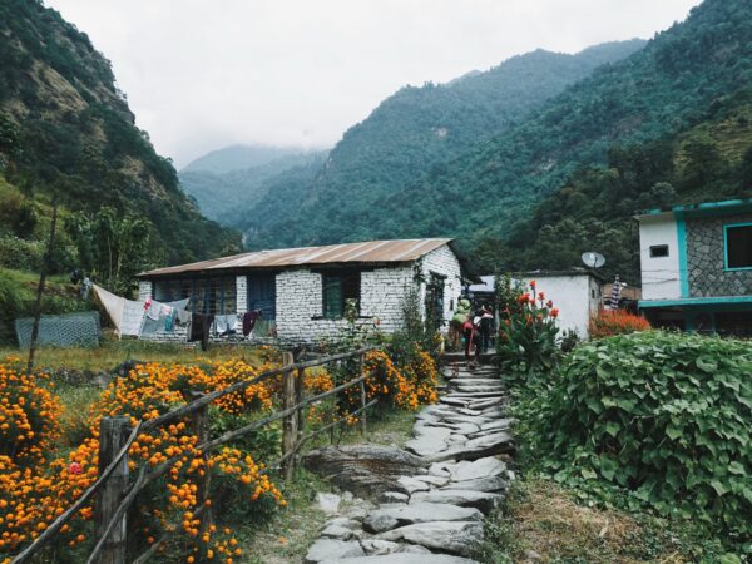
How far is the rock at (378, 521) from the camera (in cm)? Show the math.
Edges: (362, 525), (395, 517)
Real span ≈ 28.0 cm
Span in the image = √((395 - 362)² + (525 - 517)²) = 34 px
Focal length ≈ 560 px
Depth = focal length · real span / span in the image = 560 · 28.0 / 34 = 461.2 cm
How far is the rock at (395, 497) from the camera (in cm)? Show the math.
Edges: (378, 497), (409, 497)
Real span ≈ 28.2 cm
Span in the image = 409 - 378 = 31 px
Depth = focal length · real span / span in the image = 560 · 28.2 / 31 = 509.4 cm
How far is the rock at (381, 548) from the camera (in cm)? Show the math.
Edges: (361, 546), (402, 546)
Real span ≈ 30.2 cm
Span in the image = 402 - 361 = 41 px
Depth = focal length · real span / span in the image = 560 · 30.2 / 41 = 412.5 cm
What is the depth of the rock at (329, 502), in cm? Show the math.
Edges: (315, 499), (341, 499)
Real span ≈ 24.3 cm
Span in the image = 341 - 315 = 26 px
Depth = focal length · real span / span in the image = 560 · 24.3 / 26 = 523.4 cm
